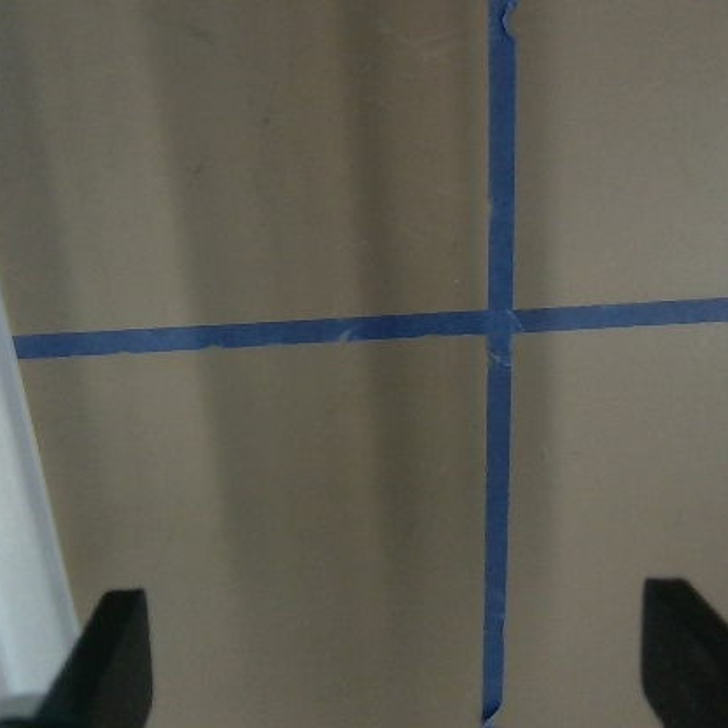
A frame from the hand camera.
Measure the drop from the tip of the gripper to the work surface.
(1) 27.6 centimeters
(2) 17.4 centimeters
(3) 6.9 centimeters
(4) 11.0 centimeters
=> (2) 17.4 centimeters
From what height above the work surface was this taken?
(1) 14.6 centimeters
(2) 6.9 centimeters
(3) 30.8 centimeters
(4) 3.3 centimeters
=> (3) 30.8 centimeters
